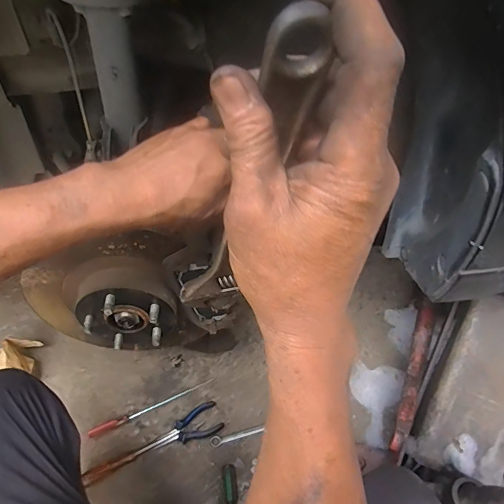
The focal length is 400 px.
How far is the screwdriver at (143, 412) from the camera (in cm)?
84.9
